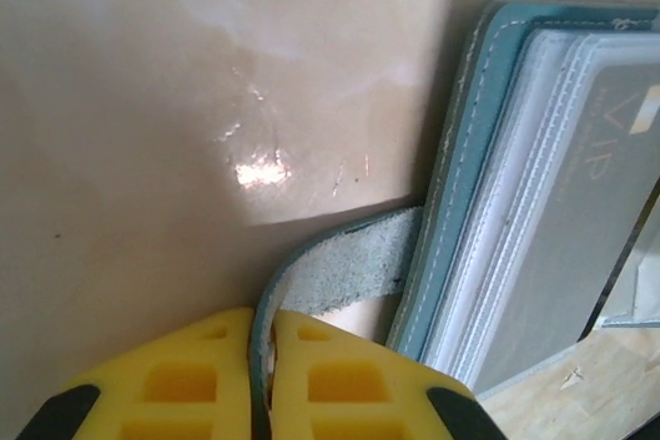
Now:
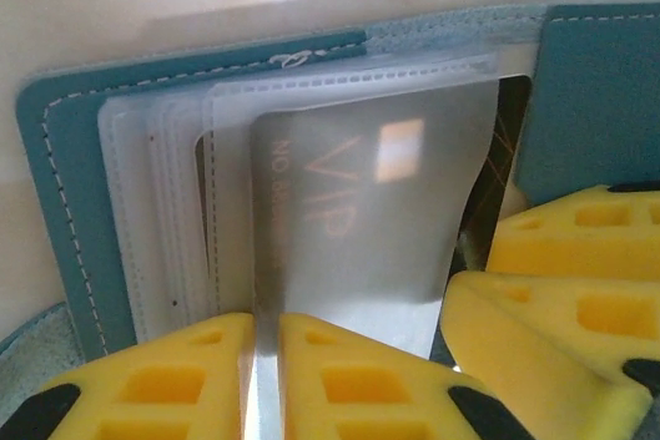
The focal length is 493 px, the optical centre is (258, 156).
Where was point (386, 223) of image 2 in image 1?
[627, 167]
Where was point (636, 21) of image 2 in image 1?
out of view
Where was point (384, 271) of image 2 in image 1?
[610, 210]
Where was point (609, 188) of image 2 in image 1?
out of view
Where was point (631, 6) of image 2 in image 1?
out of view
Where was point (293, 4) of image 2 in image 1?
out of view
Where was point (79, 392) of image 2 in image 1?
on the gripper
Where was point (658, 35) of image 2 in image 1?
out of view
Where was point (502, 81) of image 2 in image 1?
out of view
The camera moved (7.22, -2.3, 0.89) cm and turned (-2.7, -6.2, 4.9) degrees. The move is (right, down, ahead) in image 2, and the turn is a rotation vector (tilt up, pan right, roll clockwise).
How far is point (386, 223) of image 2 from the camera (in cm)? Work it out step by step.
Same point in image 1: (627, 167)
Lens distortion: small
Corrected for the turn = (627, 167) rotated by (2.7, 6.2, -4.9) degrees = (717, 107)
Parallax in x = 717 - 386 = 331 px
Pixels from centre = 717 - 258 = 459 px
Depth = (focal length * move right - pixels from centre * move ahead) / parallax = (493 * 7.22 - 459 * 0.89) / 331 = (3559.46 - 408.51) / 331 = 3150.95 / 331 = 9.5 cm
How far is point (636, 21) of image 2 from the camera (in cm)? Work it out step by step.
Same point in image 1: out of view, so can't triangulate
Depth ≈ 9.8 cm
